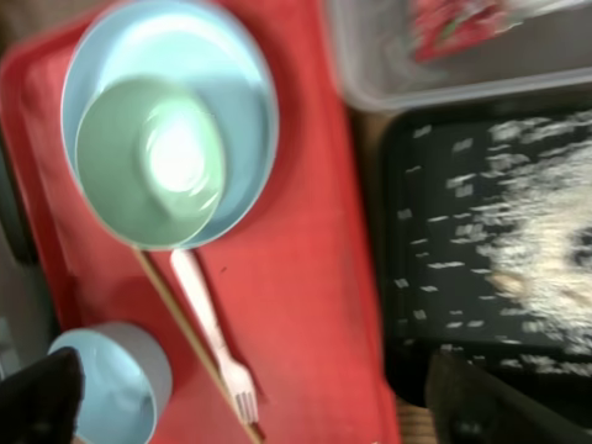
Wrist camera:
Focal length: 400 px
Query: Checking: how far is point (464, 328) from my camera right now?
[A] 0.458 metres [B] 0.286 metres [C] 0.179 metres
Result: B
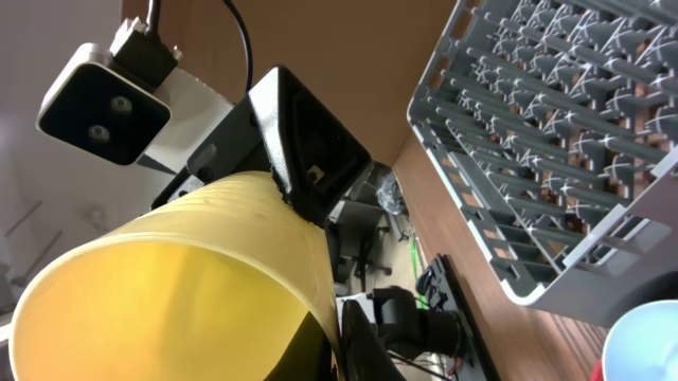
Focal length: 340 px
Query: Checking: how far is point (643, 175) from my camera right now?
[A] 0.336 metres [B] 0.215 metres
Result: A
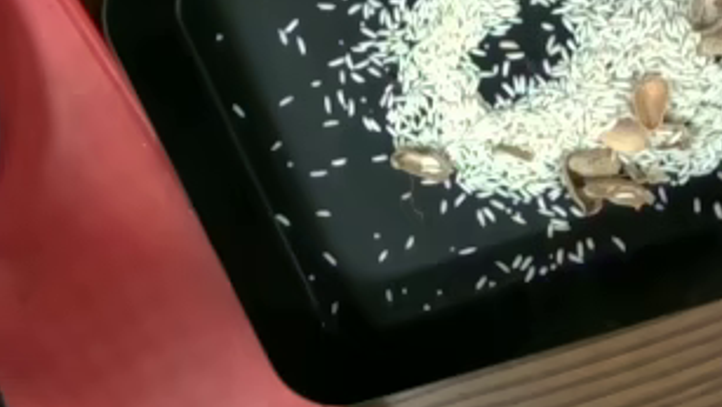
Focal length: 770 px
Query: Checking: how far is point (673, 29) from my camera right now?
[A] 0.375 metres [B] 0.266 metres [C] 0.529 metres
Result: B
